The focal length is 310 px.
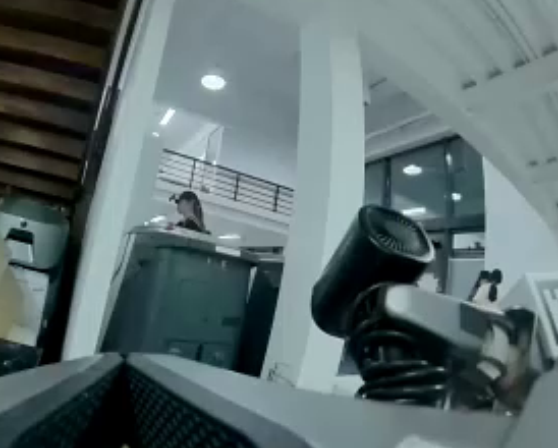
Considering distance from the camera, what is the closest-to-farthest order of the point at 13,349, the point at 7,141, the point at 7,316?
the point at 13,349
the point at 7,316
the point at 7,141

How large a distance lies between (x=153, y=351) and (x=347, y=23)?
1.971m

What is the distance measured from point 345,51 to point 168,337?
166.1 centimetres

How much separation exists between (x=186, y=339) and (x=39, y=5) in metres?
2.134

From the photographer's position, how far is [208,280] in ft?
4.367

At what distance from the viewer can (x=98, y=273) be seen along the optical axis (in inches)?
39.13

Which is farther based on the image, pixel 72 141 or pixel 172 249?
pixel 72 141

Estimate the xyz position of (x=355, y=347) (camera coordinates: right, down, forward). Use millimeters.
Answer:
(61, 90, 241)

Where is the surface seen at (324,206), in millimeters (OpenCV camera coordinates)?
(197, -73, 1420)

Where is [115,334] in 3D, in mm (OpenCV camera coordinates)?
(-686, 519, 1196)

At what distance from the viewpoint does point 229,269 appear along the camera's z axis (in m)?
1.409

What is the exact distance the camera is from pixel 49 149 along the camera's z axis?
77.98 inches

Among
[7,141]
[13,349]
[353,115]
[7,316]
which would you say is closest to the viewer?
[13,349]

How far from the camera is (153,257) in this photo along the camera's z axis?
1221mm

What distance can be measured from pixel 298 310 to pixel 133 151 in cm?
96.7

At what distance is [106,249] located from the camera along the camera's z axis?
1019 mm

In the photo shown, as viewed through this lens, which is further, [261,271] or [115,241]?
[261,271]

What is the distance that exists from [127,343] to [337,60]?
66.75 inches

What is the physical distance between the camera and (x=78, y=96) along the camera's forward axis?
1.746 meters

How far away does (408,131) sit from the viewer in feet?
21.621

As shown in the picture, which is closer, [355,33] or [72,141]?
[355,33]

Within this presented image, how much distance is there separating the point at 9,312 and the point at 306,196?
139.1 cm

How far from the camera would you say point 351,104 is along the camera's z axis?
61.94 inches
